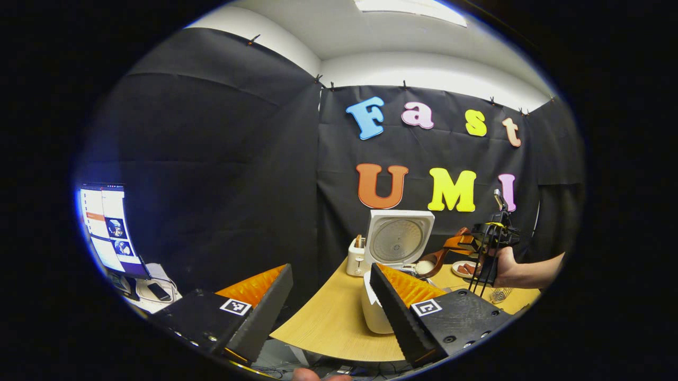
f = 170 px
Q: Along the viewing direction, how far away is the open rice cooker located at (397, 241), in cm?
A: It's about 52.5 centimetres away.
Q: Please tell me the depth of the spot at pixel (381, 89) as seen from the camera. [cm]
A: About 95.4 centimetres.
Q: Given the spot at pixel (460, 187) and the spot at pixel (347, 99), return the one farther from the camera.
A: The spot at pixel (347, 99) lies farther out.
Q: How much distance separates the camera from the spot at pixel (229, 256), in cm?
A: Close to 56.9 centimetres.
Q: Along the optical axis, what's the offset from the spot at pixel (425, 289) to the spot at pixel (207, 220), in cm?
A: Estimated 41.3 centimetres.
